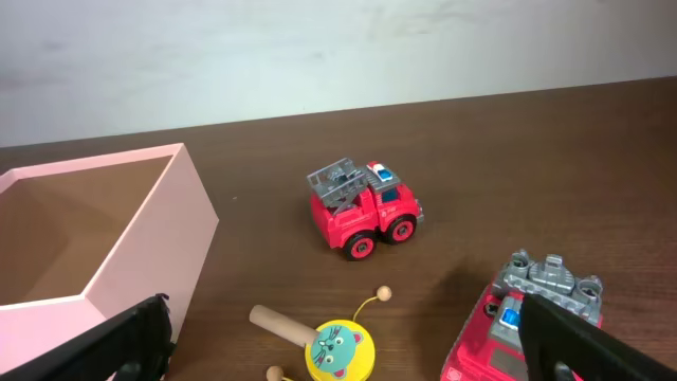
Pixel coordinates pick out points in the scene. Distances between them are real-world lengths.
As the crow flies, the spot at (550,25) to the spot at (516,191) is 32 centimetres.
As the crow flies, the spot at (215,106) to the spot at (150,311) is 60 centimetres.
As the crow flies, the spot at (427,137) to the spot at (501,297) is 32 centimetres.
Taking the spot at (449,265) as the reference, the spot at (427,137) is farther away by 19 centimetres.
